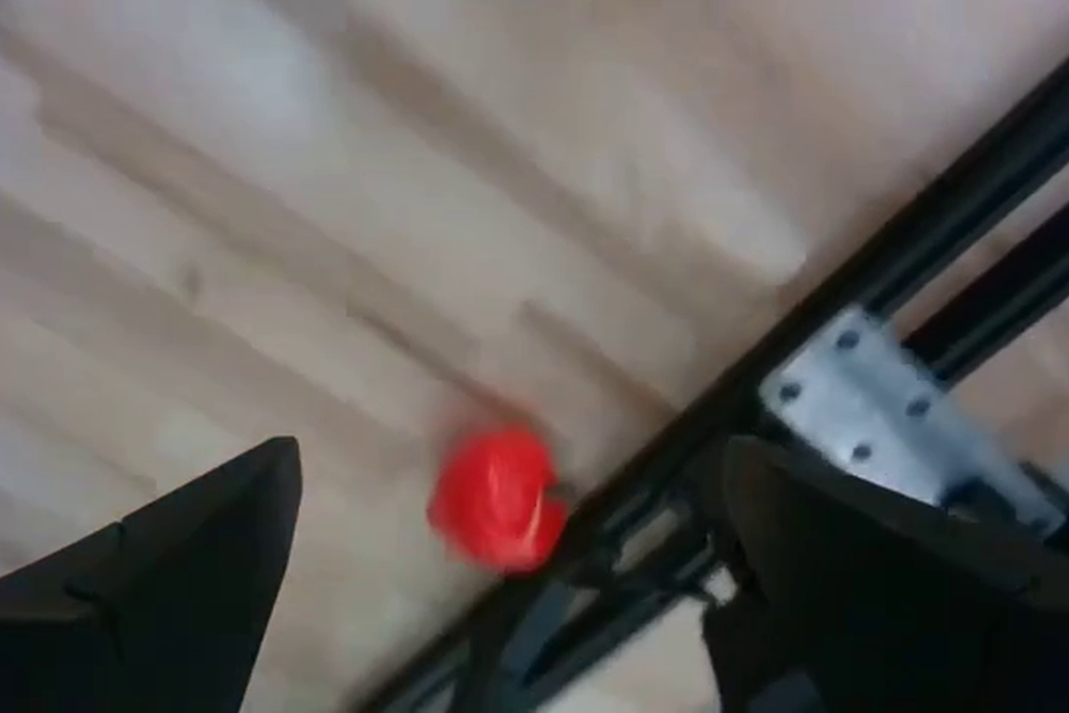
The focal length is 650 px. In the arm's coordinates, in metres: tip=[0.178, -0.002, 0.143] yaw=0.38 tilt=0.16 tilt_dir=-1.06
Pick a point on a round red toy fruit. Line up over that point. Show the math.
Round red toy fruit: at (497, 515)
Going straight down, the gripper lands at: (490, 200)
Error right in the picture ≈ 0.002 m
Error up in the picture ≈ -0.121 m
Picture right, in the arm's axes = (cos(yaw), sin(yaw)) = (cos(0.38), sin(0.38)) = (0.929, 0.371)
Picture up, in the arm's axes = (-sin(yaw), cos(yaw)) = (-0.371, 0.929)
Move = error right × picture right + error up × picture up = 0.002 × (0.929, 0.371) + (-0.121) × (-0.371, 0.929) = (0.047, -0.112) m
Goal = tip + move = (0.178, -0.002) + (0.047, -0.112) = (0.225, -0.114) m
Distance to move = √(0.047² + (-0.112)²) = 0.121 m
Already lined up (within 0.02 m)? 0.121 ≥ 0.02, so no
